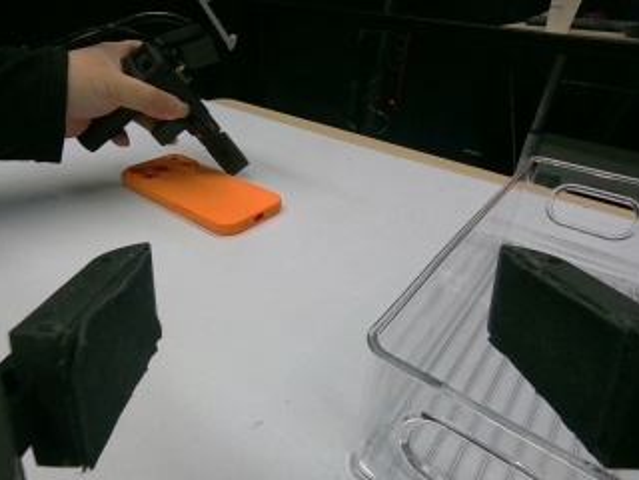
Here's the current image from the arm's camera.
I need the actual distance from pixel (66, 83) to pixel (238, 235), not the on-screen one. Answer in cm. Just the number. 17
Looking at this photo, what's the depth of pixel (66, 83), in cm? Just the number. 31
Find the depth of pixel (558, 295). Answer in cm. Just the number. 8
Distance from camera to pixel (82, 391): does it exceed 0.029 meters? Yes
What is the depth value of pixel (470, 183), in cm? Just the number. 47
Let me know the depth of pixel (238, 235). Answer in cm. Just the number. 34
